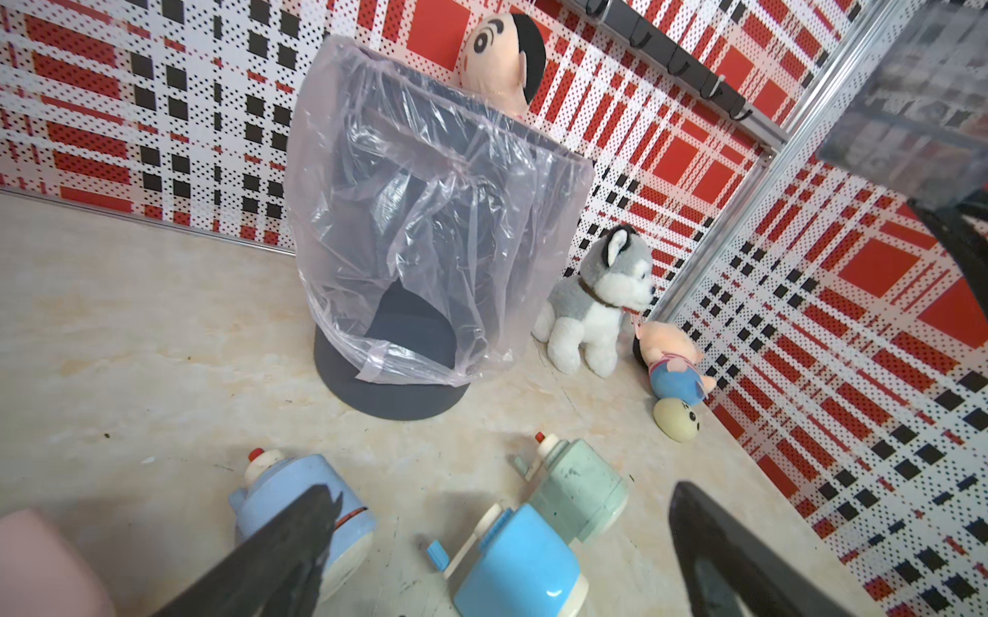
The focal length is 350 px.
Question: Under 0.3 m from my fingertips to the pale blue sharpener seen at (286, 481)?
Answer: Yes.

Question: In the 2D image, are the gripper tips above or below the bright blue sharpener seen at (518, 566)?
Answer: Above.

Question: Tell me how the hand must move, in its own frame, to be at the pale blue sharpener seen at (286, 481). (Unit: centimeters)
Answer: 12.5 cm to the left, then 9.1 cm down, then 7.7 cm forward.

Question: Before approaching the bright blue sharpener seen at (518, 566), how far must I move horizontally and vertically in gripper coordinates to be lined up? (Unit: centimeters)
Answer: 1.2 cm to the right, then 15.8 cm down.

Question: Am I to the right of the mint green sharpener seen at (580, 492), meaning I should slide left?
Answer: No.

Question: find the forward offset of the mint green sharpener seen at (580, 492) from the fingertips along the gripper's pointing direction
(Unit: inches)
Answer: 5.4 in.

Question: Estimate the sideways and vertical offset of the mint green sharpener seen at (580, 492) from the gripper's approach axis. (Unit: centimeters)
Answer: 6.9 cm to the right, then 18.2 cm down.

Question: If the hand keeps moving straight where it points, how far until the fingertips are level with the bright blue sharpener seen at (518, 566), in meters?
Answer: 0.068 m.

